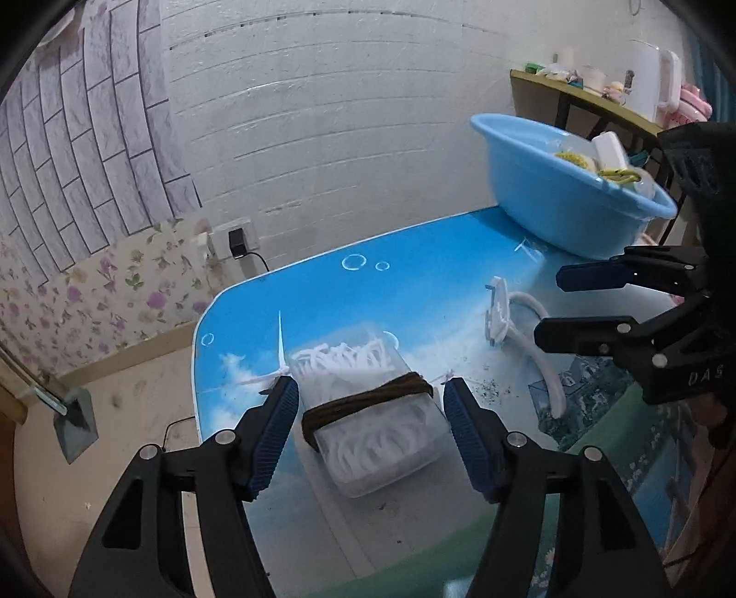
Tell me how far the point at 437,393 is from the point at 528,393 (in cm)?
5.3

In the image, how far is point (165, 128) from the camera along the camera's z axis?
1.234 feet

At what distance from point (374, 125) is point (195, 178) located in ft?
1.40

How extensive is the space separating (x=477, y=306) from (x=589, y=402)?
0.324ft

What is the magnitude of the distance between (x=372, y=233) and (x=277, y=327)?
65.9 centimetres

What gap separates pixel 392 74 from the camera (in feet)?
1.57

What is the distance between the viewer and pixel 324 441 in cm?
10.5

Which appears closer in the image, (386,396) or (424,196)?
(386,396)

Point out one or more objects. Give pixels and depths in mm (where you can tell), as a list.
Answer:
- charger (237, 244): 600 mm
- blue printed table (368, 284): 194 mm
- brown band (364, 400)
- basin (528, 184): 191 mm
- dustpan (73, 422)
- shelf (598, 103)

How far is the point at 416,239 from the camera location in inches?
9.04

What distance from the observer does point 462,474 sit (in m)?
0.11

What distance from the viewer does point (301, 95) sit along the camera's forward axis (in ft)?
1.50

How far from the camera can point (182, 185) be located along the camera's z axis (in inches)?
19.01

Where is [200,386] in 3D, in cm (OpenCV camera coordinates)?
(-10.1, 4.8, 14.3)

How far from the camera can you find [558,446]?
0.358ft

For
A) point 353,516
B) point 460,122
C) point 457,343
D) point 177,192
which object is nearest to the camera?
point 353,516

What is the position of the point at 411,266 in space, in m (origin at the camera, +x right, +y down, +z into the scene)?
(0.031, -0.030, 0.206)

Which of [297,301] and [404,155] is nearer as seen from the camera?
[297,301]
